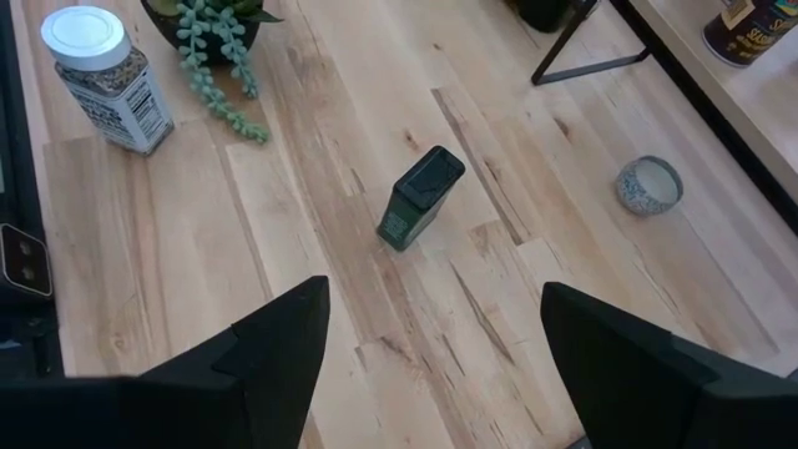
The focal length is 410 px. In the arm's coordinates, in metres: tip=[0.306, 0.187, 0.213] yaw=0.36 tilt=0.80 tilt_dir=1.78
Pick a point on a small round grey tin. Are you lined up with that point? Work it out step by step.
Small round grey tin: at (650, 187)
Going straight down, the gripper lands at: (369, 372)
Offset right in the image ≈ 0.279 m
Offset up in the image ≈ 0.180 m
Image right, in the arm's axes = (cos(yaw), sin(yaw)) = (cos(0.36), sin(0.36)) = (0.936, 0.352)
Image up, in the arm's axes = (-sin(yaw), cos(yaw)) = (-0.352, 0.936)
Move = offset right × image right + offset up × image up = 0.279 × (0.936, 0.352) + 0.180 × (-0.352, 0.936) = (0.198, 0.267) m
New position = tip + move = (0.306, 0.187) + (0.198, 0.267) = (0.504, 0.454) m
Length of the move = √(0.198² + 0.267²) = 0.332 m
Lined up (within 0.02 m)? 0.332 ≥ 0.02, so no
